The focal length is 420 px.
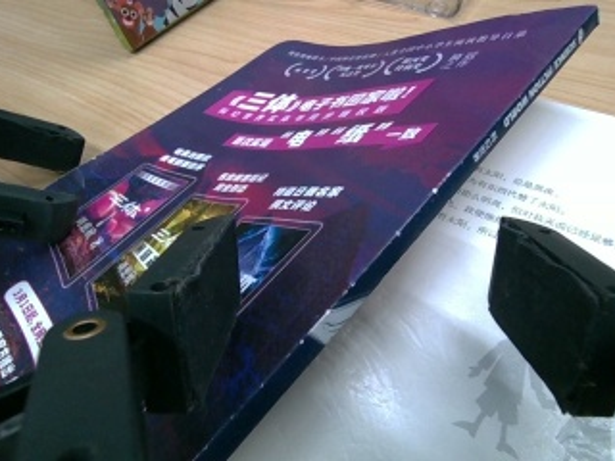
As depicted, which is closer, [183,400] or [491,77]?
[183,400]

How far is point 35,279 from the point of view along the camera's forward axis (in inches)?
7.15

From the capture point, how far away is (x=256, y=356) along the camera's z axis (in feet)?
0.313

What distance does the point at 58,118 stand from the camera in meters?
0.267

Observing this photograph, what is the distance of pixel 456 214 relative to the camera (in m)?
0.135

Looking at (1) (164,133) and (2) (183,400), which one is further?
(1) (164,133)

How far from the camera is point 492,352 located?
0.352 ft

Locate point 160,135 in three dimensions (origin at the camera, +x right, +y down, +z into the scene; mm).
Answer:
(-79, -51, 229)

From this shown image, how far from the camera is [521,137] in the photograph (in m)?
0.151

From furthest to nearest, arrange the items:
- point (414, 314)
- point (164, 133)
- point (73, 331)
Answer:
point (164, 133), point (414, 314), point (73, 331)

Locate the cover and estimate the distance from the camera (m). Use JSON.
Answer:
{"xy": [310, 162], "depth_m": 0.159}

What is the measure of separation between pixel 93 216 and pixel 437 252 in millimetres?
158

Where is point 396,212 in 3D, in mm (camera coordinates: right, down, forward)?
(23, -5, 108)

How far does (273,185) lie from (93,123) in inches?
6.28

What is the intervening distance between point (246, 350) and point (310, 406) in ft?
0.081

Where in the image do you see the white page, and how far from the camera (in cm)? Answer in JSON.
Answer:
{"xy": [542, 173], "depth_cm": 14.0}

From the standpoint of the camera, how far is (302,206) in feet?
0.449

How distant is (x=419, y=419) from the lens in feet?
0.331
